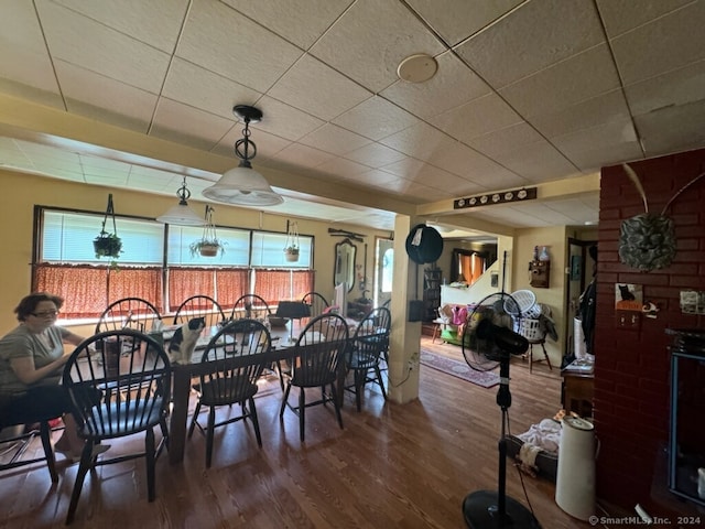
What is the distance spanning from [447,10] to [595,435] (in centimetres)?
254

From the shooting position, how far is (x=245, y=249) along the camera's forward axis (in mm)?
4785

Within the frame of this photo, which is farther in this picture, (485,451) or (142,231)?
(142,231)

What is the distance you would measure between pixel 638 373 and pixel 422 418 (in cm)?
180

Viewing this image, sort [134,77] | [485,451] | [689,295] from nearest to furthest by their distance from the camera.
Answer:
[134,77] → [689,295] → [485,451]

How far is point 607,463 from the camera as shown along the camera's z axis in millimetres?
1934

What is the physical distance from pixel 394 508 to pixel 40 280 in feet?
13.6

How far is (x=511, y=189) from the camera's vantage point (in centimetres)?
262

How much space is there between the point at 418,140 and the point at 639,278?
1.60 metres

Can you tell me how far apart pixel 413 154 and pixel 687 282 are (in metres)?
1.73

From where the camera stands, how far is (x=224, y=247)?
453 centimetres

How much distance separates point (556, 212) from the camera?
12.2 feet

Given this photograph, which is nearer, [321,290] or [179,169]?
[179,169]

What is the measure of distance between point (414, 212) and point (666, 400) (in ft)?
8.05

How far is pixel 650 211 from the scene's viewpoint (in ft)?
5.90

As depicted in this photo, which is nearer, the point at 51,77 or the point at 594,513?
the point at 51,77

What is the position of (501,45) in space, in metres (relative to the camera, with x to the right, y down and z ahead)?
(0.51, -0.75, 1.01)

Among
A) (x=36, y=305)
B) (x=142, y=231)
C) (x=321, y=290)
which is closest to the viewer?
(x=36, y=305)

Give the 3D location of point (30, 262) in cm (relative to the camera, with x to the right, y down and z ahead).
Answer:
(-345, -2, 316)

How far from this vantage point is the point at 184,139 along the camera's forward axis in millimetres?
1876

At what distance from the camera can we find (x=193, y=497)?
73.6 inches

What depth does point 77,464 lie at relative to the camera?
2143 millimetres

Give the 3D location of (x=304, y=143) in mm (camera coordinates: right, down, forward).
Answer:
(-305, -769, 1885)
